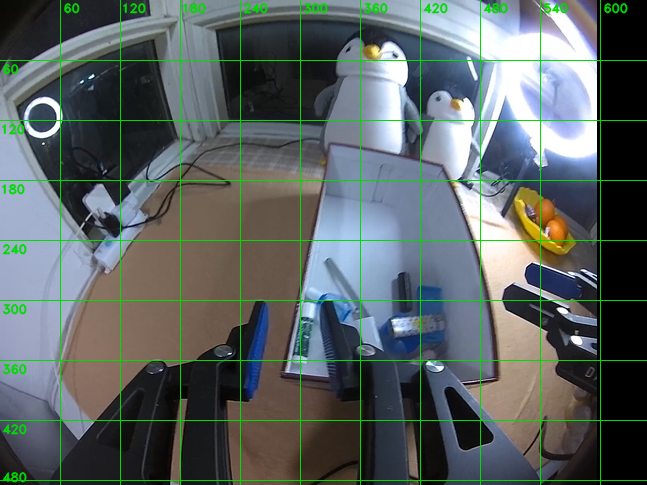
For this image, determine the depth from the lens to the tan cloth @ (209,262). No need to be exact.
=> 31 centimetres.
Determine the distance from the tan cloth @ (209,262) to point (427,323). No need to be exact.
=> 30 centimetres.
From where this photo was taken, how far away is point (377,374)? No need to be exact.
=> 6 centimetres.
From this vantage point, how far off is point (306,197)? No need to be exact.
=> 39 centimetres.
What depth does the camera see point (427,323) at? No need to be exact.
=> 23 centimetres.
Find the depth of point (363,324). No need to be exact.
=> 22 centimetres.
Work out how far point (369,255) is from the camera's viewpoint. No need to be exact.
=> 31 centimetres.
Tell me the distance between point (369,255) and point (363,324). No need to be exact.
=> 12 centimetres.
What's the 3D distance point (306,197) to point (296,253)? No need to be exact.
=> 12 centimetres.
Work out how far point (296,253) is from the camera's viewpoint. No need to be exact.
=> 32 centimetres.
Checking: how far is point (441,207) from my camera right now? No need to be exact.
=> 30 centimetres.
